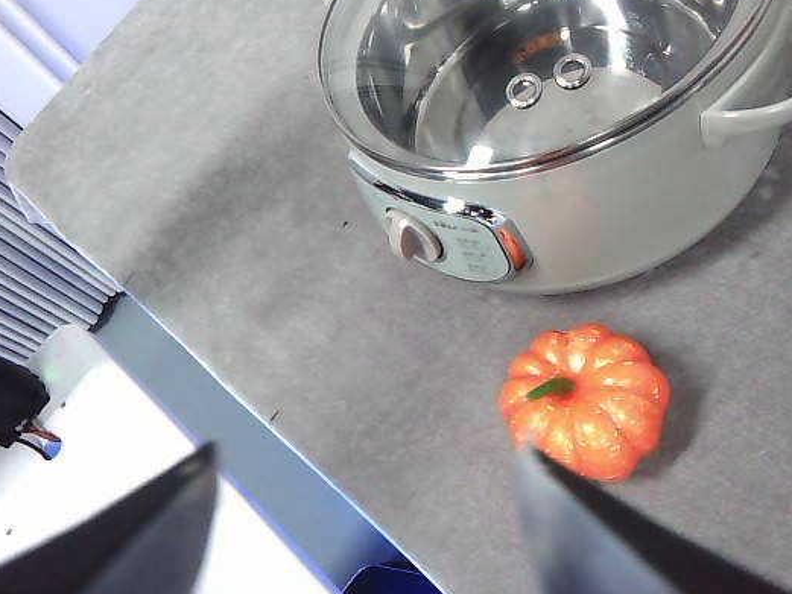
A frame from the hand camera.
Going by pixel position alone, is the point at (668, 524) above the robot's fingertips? no
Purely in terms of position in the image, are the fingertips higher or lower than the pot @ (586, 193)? lower
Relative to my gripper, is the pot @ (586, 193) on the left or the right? right
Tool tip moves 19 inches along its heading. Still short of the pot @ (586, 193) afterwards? no
